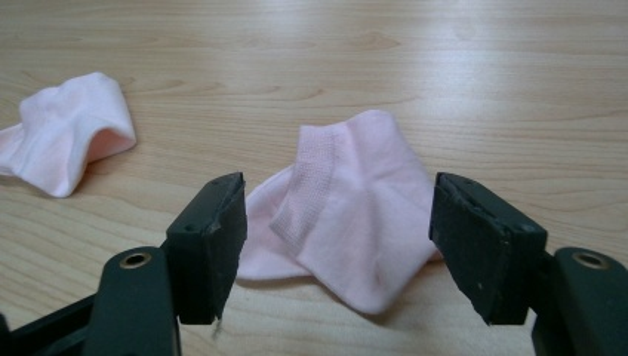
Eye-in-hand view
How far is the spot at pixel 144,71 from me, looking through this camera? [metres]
0.280 metres

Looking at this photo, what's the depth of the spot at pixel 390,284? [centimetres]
13.2 centimetres

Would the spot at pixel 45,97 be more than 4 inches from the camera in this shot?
yep

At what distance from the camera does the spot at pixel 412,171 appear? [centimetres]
15.2 centimetres

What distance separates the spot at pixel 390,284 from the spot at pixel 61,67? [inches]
14.1 inches

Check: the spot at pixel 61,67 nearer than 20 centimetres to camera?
nope

